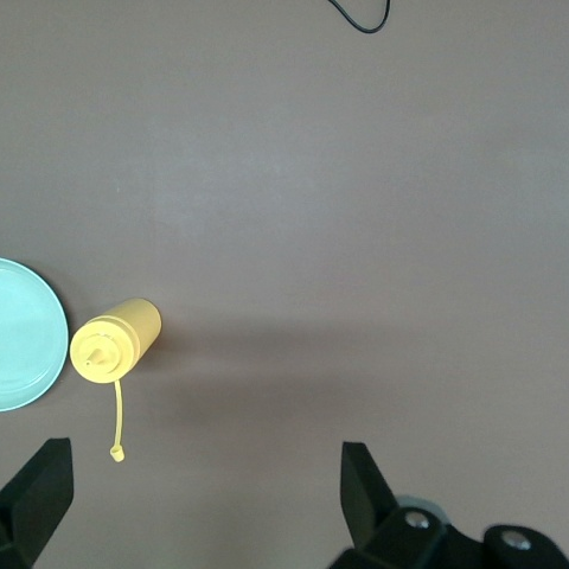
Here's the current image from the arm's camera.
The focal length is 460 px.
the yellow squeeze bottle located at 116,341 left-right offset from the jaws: Left 4.1 inches.
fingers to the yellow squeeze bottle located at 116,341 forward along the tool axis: 10.4 inches.
